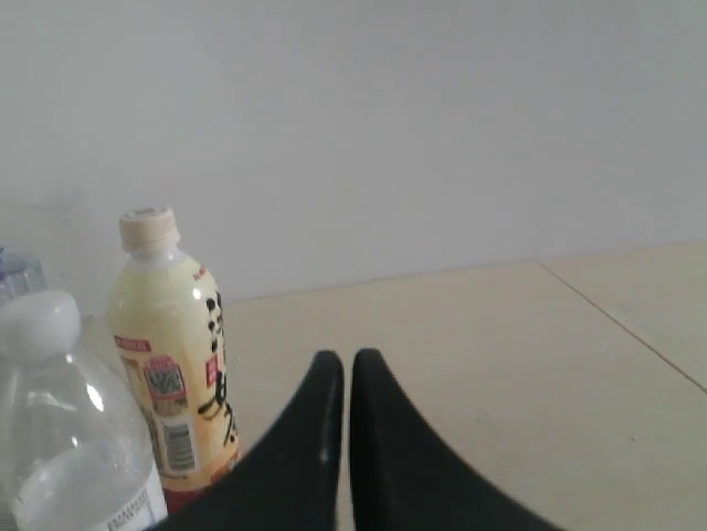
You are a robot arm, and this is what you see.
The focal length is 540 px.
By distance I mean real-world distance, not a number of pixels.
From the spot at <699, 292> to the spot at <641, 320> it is 0.106 m.
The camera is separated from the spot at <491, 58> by 0.638 m.
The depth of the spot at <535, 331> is 0.574 m.
